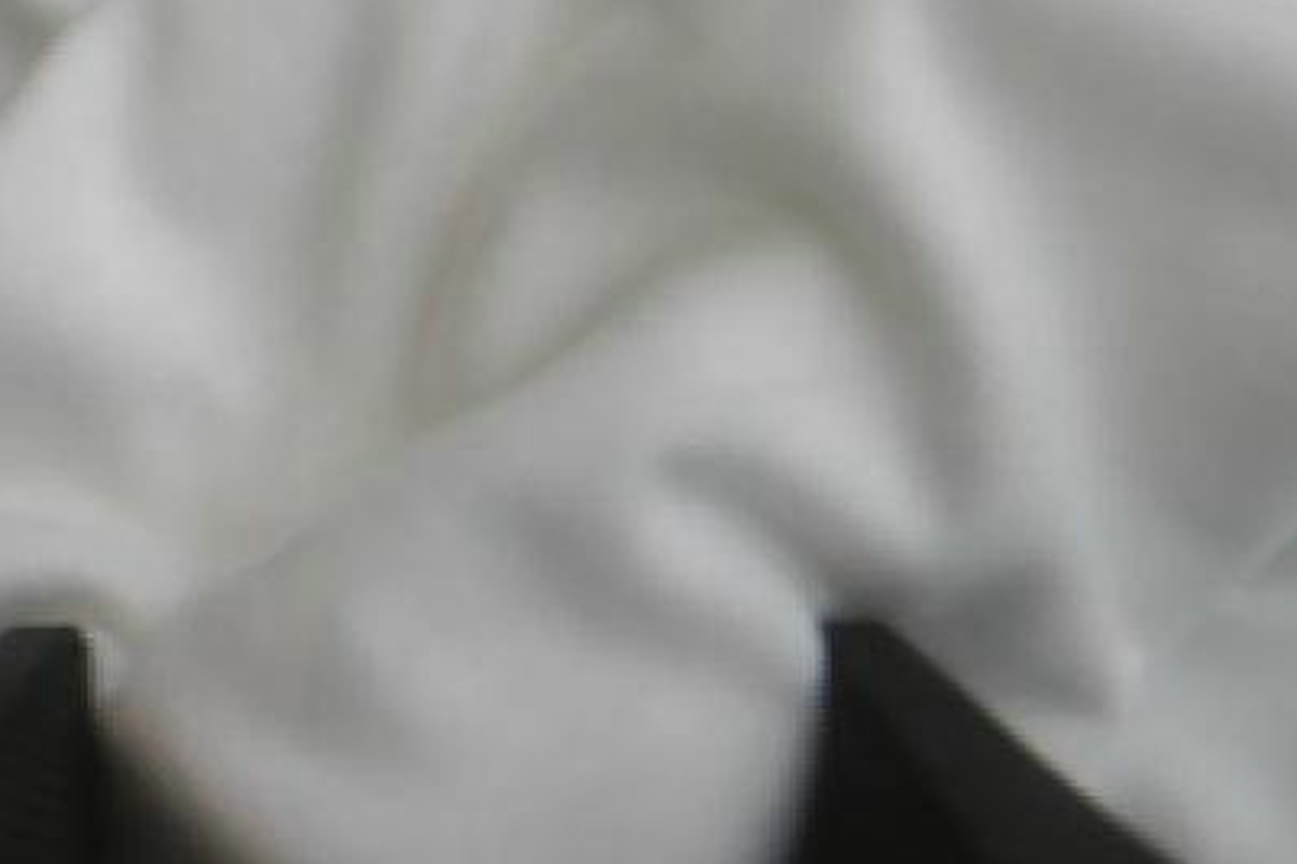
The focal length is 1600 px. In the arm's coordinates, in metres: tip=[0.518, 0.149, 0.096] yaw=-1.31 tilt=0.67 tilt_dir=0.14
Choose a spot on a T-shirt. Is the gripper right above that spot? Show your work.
T-shirt: pixel (554, 205)
Spot straight below the gripper: (463, 738)
Gap right in the image ≈ 0.009 m
Gap up in the image ≈ 0.041 m
Image right, in the arm's axes = (cos(yaw), sin(yaw)) = (cos(-1.31), sin(-1.31)) = (0.258, -0.966)
Image up, in the arm's axes = (-sin(yaw), cos(yaw)) = (0.966, 0.258)
Move = gap right × image right + gap up × image up = 0.009 × (0.258, -0.966) + 0.041 × (0.966, 0.258) = (0.042, 0.002) m
Target = tip + move = (0.518, 0.149) + (0.042, 0.002) = (0.560, 0.151) m
Length of the move = √(0.042² + 0.002²) = 0.042 m
Lined up (within 0.02 m)? 0.042 ≥ 0.02, so no
